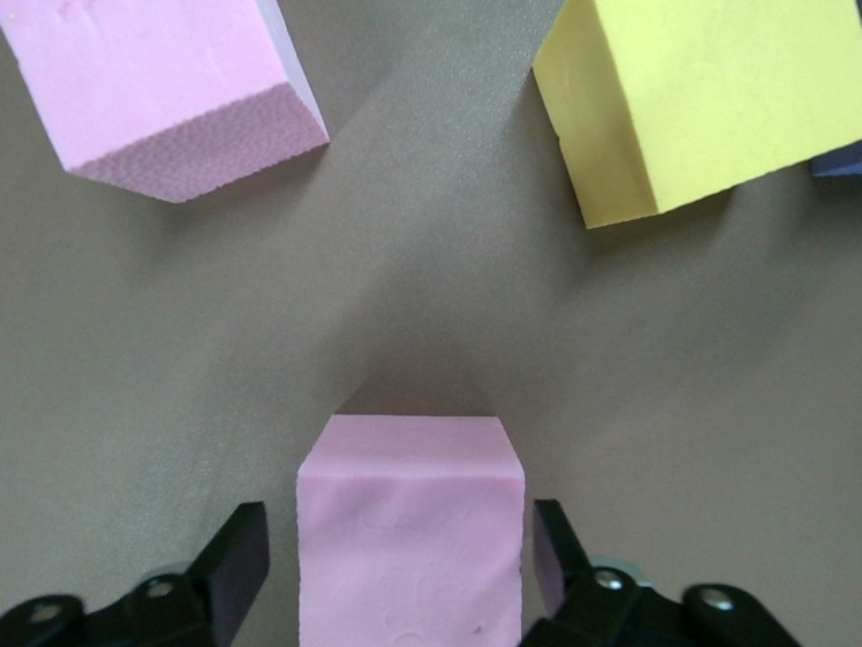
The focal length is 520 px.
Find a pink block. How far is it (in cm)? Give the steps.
Location: (411, 502)
Opposite edges: (299, 531), (521, 531)
Apparent span = 521 - 299 = 222 px
Actual span ~ 6.0 cm
Distance from the camera = focal length * actual span / apparent span = 520 * 6.0 / 222 = 14.1 cm
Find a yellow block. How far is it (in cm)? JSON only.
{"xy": [680, 100], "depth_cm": 12.6}
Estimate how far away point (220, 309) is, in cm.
18.9
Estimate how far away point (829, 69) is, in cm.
12.6
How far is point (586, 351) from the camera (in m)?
0.19
